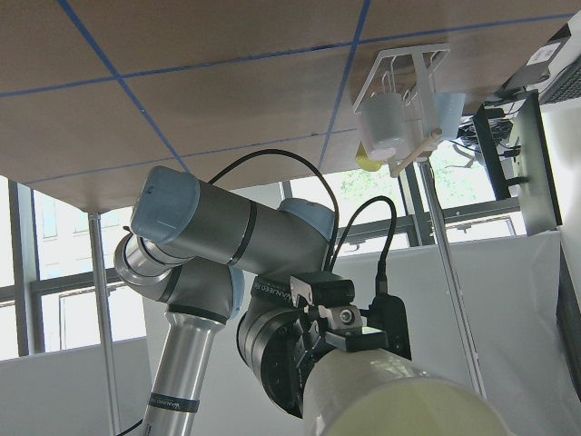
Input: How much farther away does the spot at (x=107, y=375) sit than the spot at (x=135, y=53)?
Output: 744mm behind.
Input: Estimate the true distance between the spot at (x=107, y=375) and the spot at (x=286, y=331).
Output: approx 1235mm
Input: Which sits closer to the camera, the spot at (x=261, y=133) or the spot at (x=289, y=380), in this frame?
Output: Going with the spot at (x=289, y=380).
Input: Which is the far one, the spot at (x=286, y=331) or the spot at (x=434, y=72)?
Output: I'd go with the spot at (x=434, y=72).
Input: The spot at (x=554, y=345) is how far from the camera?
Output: Around 2717mm.
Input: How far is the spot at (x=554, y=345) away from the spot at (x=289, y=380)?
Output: roughly 2988mm
